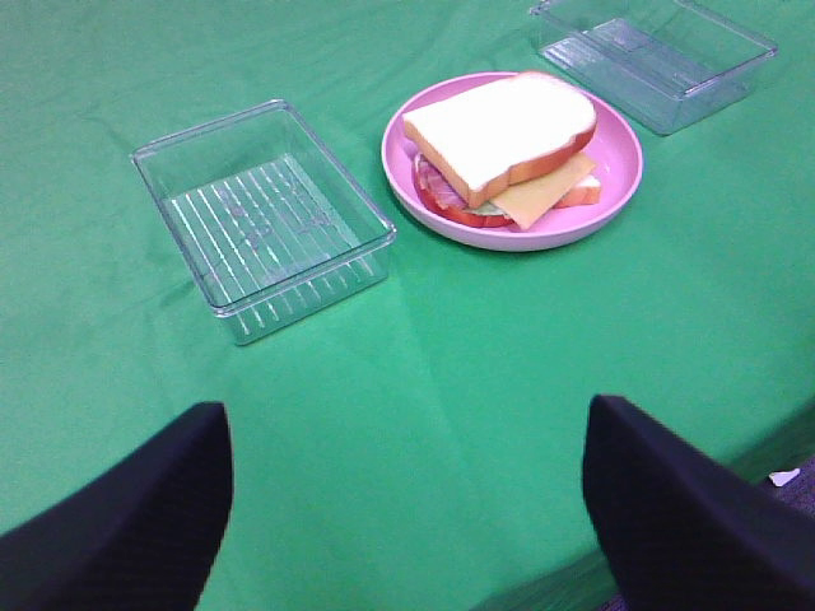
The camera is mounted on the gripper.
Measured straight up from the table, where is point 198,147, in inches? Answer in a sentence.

It's 1.4 inches up.

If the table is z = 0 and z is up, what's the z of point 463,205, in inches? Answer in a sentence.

It's 1.0 inches up.

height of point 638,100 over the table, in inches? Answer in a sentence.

It's 0.7 inches up.

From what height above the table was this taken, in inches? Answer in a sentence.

The camera is at 14.1 inches.

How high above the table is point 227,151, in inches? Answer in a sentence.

Its height is 0.9 inches.

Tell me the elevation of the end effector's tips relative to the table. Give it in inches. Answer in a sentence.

The drop is 9.7 inches.

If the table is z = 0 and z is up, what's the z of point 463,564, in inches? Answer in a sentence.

Its height is 0.0 inches.

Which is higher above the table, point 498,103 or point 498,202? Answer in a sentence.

It's point 498,103.

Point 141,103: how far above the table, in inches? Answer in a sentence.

Its height is 0.0 inches.

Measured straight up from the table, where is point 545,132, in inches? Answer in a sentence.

Its height is 2.2 inches.

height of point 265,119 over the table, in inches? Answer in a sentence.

It's 1.5 inches up.

